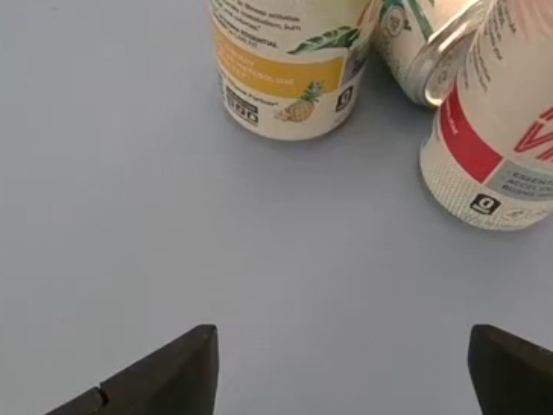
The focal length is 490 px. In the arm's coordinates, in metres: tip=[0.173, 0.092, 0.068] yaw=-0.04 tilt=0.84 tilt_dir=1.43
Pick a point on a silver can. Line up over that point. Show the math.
Silver can: pixel (432, 15)
Where the gripper would land: (309, 407)
Offset right in the image ~ 0.035 m
Offset up in the image ~ 0.119 m
Image right, in the arm's axes = (cos(yaw), sin(yaw)) = (cos(-0.04), sin(-0.04)) = (0.999, -0.040)
Image up, in the arm's axes = (-sin(yaw), cos(yaw)) = (0.040, 0.999)
Move = offset right * image right + offset up * image up = 0.035 * (0.999, -0.040) + 0.119 * (0.040, 0.999) = (0.040, 0.117) m
Target = tip + move = (0.173, 0.092) + (0.040, 0.117) = (0.213, 0.209) m
Distance to move = sqrt(0.040**2 + 0.117**2) = 0.124 m
Lined up before the move (within 0.02 m)? 0.124 >= 0.02, so no
